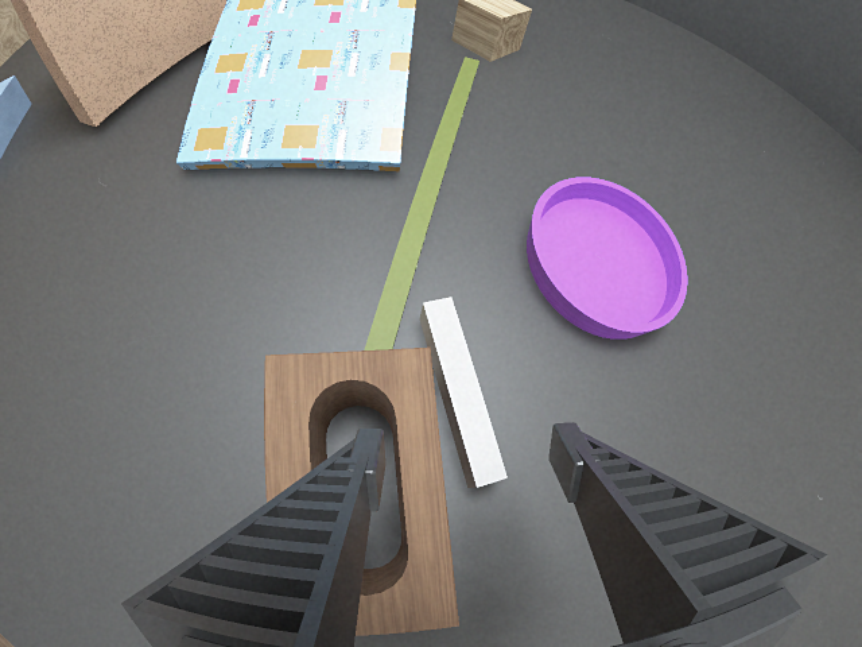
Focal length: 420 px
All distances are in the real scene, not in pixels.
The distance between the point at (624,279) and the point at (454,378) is 0.120 meters.
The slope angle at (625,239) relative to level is 0 deg.
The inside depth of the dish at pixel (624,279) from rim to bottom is 0.013 meters.
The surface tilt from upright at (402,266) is 90 deg.
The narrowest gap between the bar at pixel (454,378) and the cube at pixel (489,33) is 0.233 meters.
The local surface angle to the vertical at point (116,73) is 12 deg.
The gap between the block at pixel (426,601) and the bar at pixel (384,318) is 0.005 meters.
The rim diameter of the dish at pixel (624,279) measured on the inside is 0.091 meters.
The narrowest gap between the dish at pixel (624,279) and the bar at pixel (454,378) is 0.050 meters.
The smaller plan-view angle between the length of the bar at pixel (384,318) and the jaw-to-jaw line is 76 deg.
